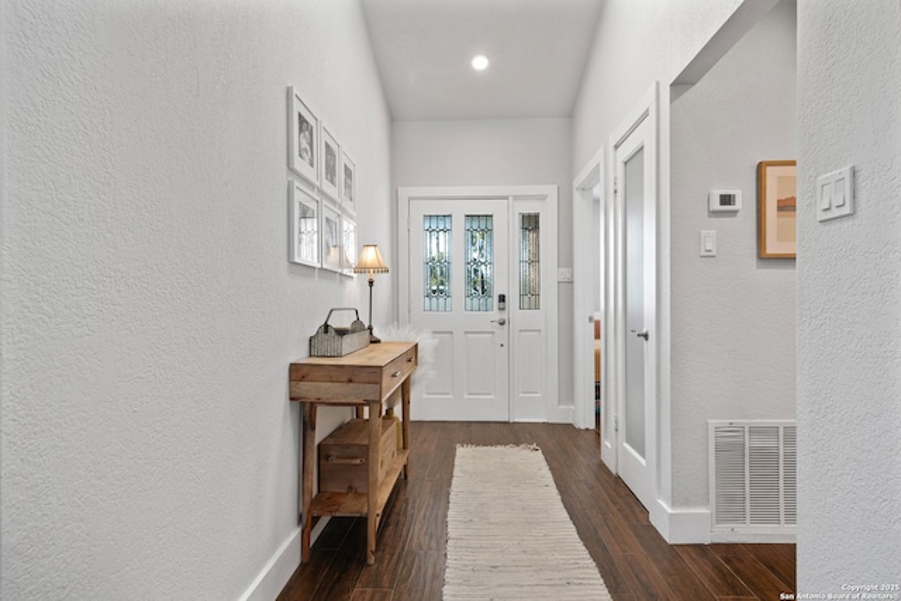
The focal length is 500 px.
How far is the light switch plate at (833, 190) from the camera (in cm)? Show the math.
Edges: (835, 170), (835, 218)
True size ≈ 11.5 cm
Apparent size = 218 − 170 = 48 px
Distance = focal length × true size / apparent size = 500 × 11.5 / 48 = 119.8 cm
